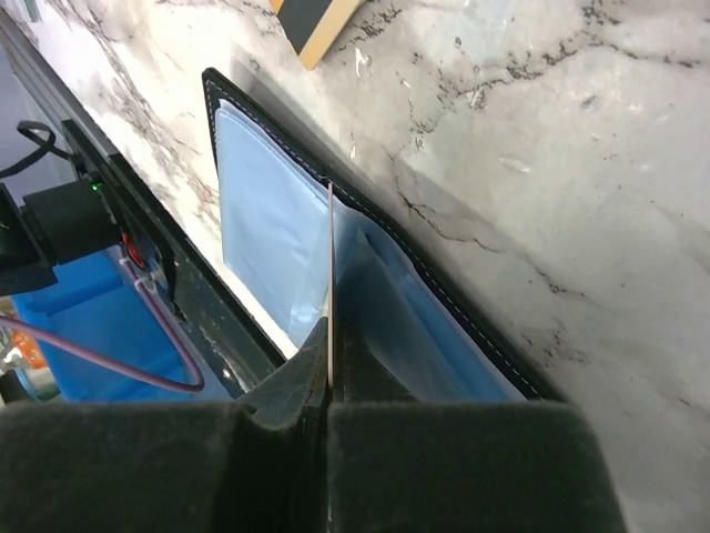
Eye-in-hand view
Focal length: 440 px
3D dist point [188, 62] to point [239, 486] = 7.5 inches
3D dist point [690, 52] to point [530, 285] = 2.1 inches
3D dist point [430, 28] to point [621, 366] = 3.3 inches
